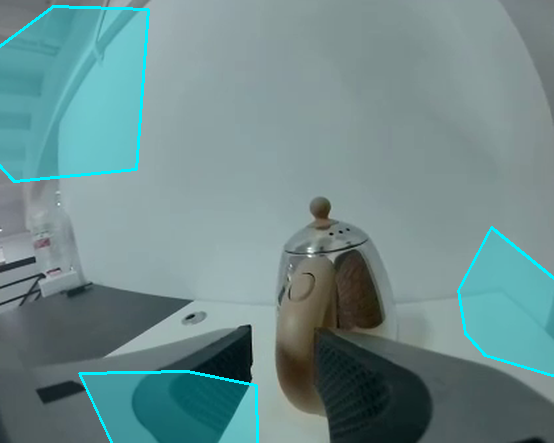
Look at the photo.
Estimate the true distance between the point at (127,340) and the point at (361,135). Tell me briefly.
About 0.69 m, straight-line.
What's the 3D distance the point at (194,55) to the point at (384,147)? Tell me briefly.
Somewhere around 0.59 m.
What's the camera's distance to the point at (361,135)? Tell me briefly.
Roughly 0.35 m.
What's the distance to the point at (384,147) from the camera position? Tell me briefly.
Somewhere near 0.33 m.
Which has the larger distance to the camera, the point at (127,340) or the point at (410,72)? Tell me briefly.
The farther one is the point at (127,340).
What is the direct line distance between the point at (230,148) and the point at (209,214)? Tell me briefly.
The distance is about 0.18 m.
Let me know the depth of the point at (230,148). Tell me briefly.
0.46 m.
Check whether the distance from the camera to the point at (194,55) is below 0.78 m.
Yes
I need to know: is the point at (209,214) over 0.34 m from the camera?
Yes
